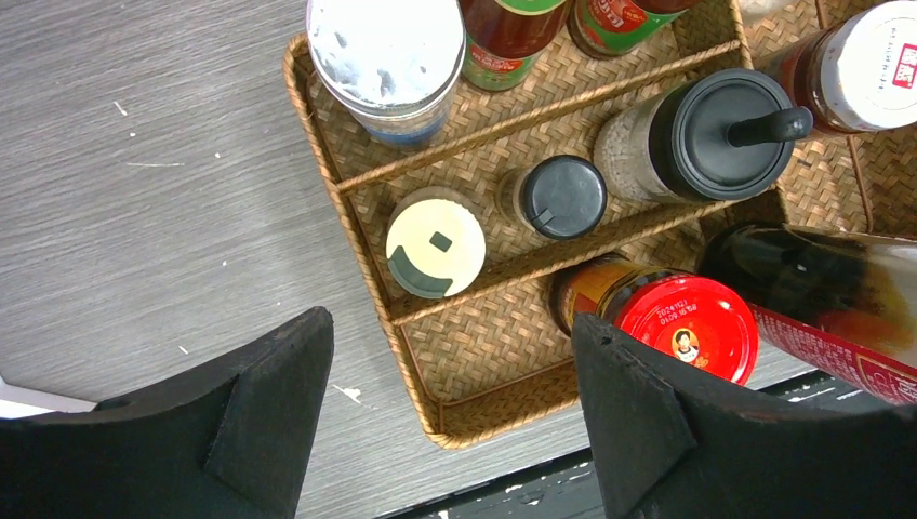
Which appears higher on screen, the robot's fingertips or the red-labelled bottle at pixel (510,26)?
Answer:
In the image, the red-labelled bottle at pixel (510,26) appears higher than the robot's fingertips.
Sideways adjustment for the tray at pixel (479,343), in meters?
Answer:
0.018 m right or so.
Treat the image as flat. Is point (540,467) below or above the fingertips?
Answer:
In the image, point (540,467) is below the fingertips.
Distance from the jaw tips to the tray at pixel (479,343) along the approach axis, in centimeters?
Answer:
9.1 cm along the approach axis.
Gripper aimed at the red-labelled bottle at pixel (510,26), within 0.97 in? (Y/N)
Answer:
N
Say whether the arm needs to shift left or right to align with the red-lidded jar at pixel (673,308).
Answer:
Easy: right.
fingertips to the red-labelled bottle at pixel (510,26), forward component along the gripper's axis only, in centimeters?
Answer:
The red-labelled bottle at pixel (510,26) is 12.6 cm ahead.
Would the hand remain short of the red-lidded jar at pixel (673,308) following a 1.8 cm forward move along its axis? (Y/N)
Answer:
Y
